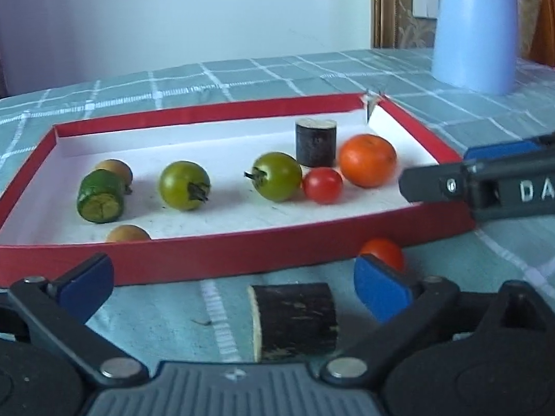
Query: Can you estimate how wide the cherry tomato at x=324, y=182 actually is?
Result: 2.8 cm.
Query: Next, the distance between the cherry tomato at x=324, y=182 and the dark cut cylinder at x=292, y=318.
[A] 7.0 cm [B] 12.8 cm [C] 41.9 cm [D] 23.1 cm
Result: [B] 12.8 cm
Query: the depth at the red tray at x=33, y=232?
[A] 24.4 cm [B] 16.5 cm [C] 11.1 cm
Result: [A] 24.4 cm
